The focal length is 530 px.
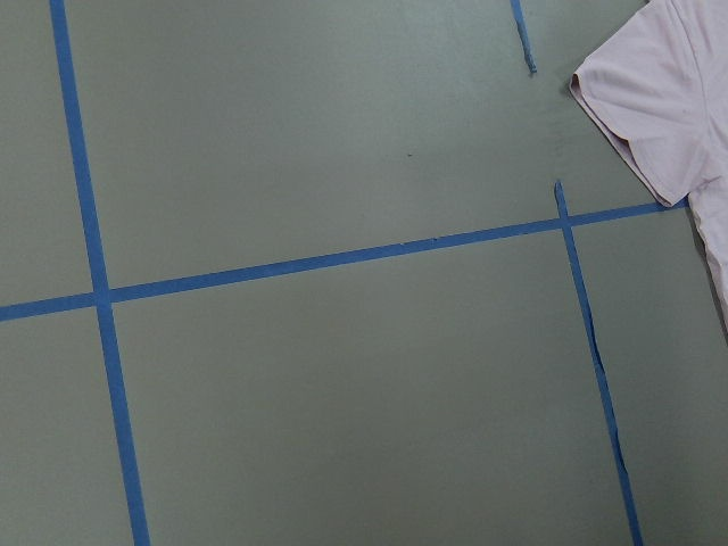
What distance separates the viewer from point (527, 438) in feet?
1.507

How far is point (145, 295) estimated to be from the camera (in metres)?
0.387

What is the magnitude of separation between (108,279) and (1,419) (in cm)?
11.4

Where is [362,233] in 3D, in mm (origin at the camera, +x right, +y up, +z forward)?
(-2, 35, 441)

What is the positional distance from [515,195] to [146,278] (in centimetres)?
32.4

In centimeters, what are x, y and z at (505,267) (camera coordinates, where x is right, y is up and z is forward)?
(12.6, 0.7, 47.5)

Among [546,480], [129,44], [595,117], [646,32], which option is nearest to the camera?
[129,44]

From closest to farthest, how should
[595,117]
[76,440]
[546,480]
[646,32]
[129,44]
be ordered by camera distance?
[76,440], [129,44], [546,480], [595,117], [646,32]

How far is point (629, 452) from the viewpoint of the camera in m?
0.487

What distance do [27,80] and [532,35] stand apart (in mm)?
440

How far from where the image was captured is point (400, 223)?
45.1 centimetres

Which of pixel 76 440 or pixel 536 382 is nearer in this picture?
pixel 76 440

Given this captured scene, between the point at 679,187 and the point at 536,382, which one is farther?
the point at 679,187

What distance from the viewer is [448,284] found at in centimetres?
45.7

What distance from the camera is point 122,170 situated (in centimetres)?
39.4

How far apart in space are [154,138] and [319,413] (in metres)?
0.246

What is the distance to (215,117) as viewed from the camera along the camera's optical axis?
418 millimetres

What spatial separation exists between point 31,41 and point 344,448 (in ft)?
1.262

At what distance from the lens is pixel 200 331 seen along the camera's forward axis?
1.296 ft

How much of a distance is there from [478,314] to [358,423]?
140mm

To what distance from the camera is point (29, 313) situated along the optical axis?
14.37 inches

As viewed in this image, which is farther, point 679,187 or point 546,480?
point 679,187

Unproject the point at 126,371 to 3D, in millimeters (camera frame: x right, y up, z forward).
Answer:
(-170, -68, 378)
